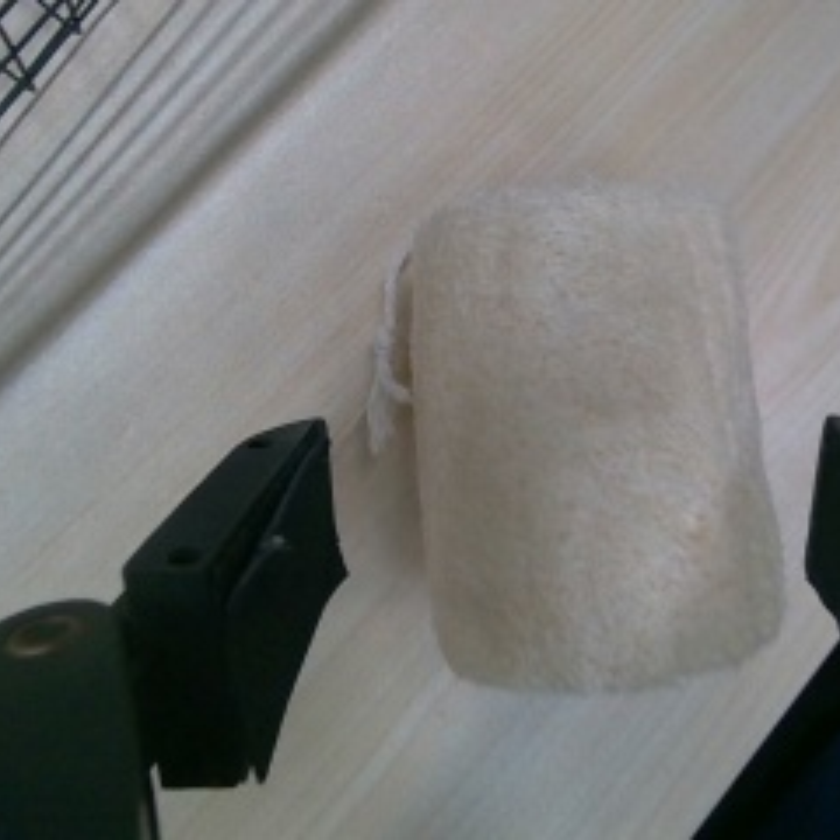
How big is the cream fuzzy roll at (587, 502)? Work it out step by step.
True size ~ 7.5 cm
Opposite edges: (538, 189), (617, 687)
Apparent size = sqrt((617 - 538)**2 + (687 - 189)**2) = 504 px
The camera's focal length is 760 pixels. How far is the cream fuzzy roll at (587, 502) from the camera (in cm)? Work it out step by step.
Depth = focal length * true size / apparent size = 760 * 7.5 / 504 = 11.3 cm
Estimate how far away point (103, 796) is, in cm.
4.6
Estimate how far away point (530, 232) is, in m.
0.112
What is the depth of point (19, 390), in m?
0.139
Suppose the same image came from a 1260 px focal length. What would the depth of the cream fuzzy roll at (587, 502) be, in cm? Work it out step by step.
Depth = focal length * true size / apparent size = 1260 * 7.5 / 504 = 18.8 cm
